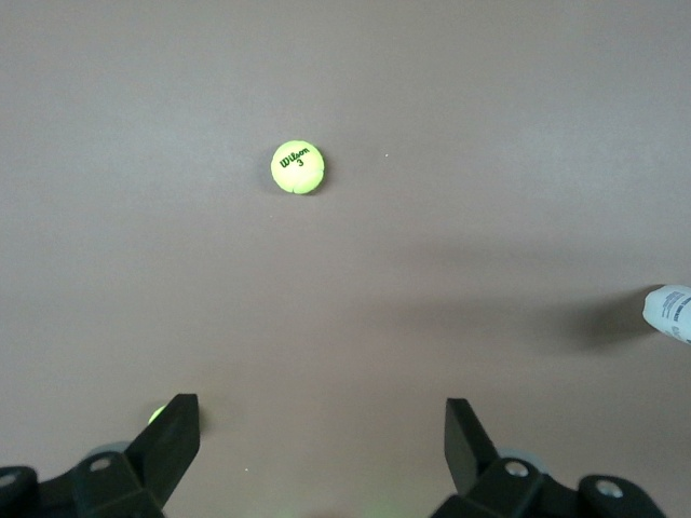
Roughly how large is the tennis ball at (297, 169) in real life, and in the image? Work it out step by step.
Physical size ~ 6.6 cm
Endpoints: (297, 140), (297, 193)
Size in pixels = 193 - 140 = 53 px
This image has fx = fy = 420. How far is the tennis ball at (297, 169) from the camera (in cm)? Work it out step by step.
Depth = focal length * physical size / size in pixels = 420 * 6.6 / 53 = 52.3 cm
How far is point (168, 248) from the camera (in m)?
0.60
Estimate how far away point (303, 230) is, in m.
0.60
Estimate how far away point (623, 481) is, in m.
0.10
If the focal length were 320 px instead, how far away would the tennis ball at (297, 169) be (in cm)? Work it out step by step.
Depth = focal length * physical size / size in pixels = 320 * 6.6 / 53 = 39.8 cm
